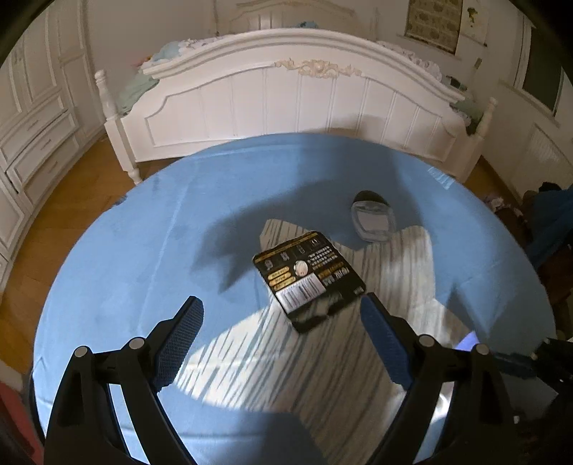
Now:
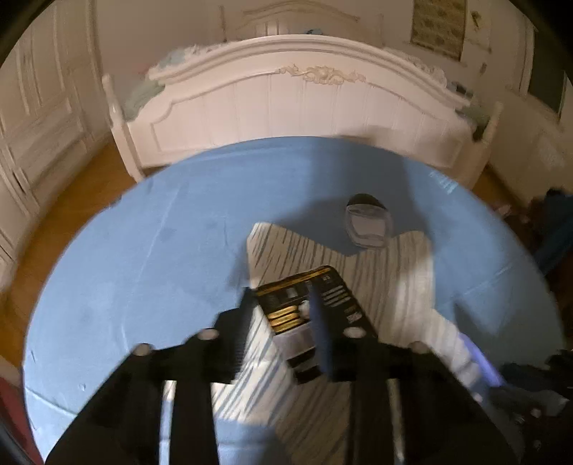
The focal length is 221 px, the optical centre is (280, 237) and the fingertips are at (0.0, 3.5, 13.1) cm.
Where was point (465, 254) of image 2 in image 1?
[461, 248]
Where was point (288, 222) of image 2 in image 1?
[298, 219]
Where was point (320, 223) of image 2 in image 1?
[328, 219]
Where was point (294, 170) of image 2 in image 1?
[300, 168]
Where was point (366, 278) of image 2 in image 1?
[373, 271]
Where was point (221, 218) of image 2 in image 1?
[233, 215]
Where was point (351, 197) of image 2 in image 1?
[356, 194]
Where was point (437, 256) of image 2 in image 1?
[436, 249]
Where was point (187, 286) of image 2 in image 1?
[205, 283]
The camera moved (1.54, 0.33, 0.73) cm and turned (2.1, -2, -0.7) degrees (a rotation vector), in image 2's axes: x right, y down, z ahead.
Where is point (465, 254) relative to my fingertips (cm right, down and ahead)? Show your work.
Match in image 1: (461, 248)
Lens distortion: too large to triangulate
Depth by eye ~ 15.3 cm
Right of the camera ~ 17.3 cm
Down from the camera ~ 1.6 cm
From the fingertips = (right, down, depth) - fingertips = (17.3, 1.6, 15.3) - (0.0, 3.5, 13.1) = (17.3, -1.9, 2.2) cm
Is that point where the fingertips would close? no
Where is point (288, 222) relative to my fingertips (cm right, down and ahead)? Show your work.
Match in image 1: (298, 219)
Lens distortion: small
Without the rotation = (298, 219) rotated by (-2.1, 2, 0.7) degrees = (306, 227)
Disparity in x = 306 - 288 = 18 px
Pixels from centre = 306 - 280 = 26 px
Depth = (focal length * move right - pixels from centre * move ahead) / disparity = (221 * 1.54 - 26 * 0.73) / 18 = (340.34 - 18.98) / 18 = 321.36 / 18 = 17.9 cm
Right of the camera = (x - centre x) * depth / focal length = (288 - 280) * 17.9 / 221 = 0.6 cm
Down from the camera = (y - centre y) * depth / focal length = (222 - 237) * 17.9 / 221 = -1.2 cm
From the fingertips = (right, down, depth) - fingertips = (0.6, -1.2, 17.9) - (0.0, 3.5, 13.1) = (0.6, -4.7, 4.8) cm
Is that point where the fingertips would close? no
